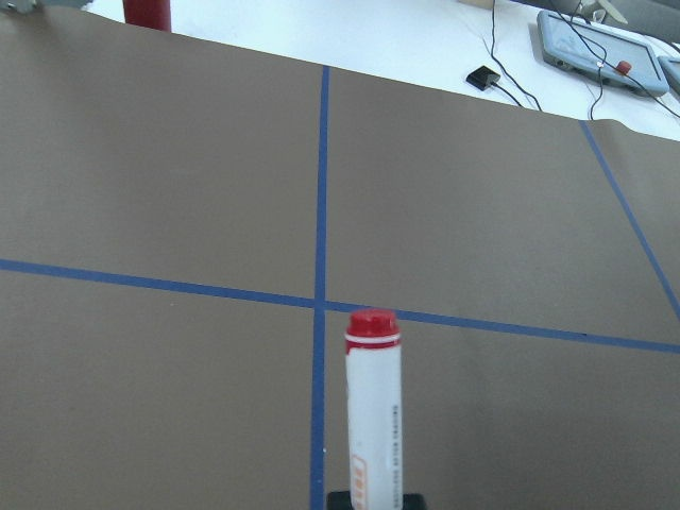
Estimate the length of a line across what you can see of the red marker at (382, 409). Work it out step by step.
Actual span ≈ 1.8 cm
Endpoints: (348, 410), (402, 409)
Span in pixels = sqrt((402 - 348)^2 + (410 - 409)^2) = 54 px
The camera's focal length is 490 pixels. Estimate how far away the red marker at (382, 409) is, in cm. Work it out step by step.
Depth = focal length * actual span / span in pixels = 490 * 1.8 / 54 = 16.3 cm
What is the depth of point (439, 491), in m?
0.38
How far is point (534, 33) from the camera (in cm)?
119.6
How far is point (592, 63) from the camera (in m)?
1.07
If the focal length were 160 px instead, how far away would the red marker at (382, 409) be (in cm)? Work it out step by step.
Depth = focal length * actual span / span in pixels = 160 * 1.8 / 54 = 5.3 cm
